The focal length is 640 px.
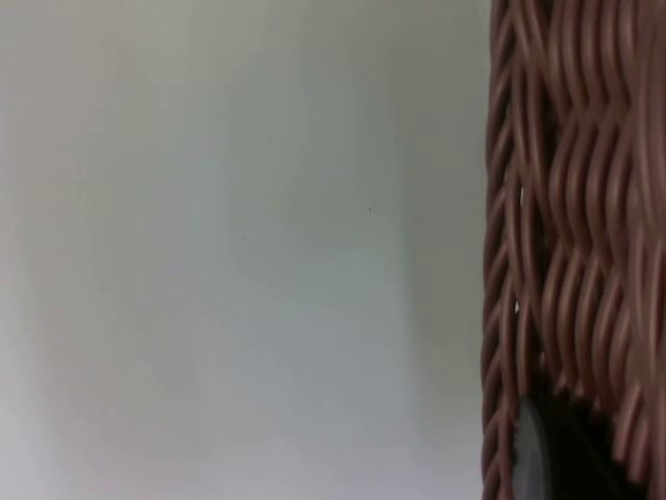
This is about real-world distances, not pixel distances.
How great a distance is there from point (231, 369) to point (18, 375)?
0.255 feet

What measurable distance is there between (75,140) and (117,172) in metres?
0.018

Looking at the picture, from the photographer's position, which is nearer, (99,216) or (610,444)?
(610,444)

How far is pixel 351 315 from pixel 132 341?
3.69 inches

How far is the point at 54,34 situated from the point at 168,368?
12.9 centimetres

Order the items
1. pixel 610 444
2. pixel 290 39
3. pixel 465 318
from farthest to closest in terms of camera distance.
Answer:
pixel 465 318 → pixel 290 39 → pixel 610 444

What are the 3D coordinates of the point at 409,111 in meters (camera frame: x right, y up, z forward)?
(0.033, 0.069, 0.294)

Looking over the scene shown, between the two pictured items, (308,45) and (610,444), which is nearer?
(610,444)

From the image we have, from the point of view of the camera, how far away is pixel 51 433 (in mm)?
234

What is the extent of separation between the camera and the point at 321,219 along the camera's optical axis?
0.908 feet

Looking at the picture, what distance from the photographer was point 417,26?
294 mm

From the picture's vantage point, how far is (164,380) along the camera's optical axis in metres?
0.251

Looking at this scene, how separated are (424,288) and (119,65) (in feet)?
0.530

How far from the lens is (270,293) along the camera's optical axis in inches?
10.56

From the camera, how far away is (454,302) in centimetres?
31.0

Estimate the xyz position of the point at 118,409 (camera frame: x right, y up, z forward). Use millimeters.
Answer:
(-83, -56, 244)

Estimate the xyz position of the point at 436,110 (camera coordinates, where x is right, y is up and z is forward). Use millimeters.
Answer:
(47, 71, 300)

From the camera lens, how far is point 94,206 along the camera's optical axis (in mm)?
237

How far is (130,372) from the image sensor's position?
0.245 m

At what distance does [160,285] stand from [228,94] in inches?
3.18

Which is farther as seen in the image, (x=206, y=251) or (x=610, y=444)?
(x=206, y=251)

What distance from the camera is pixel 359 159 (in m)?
0.283

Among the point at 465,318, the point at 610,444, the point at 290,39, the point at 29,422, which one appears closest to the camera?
the point at 610,444
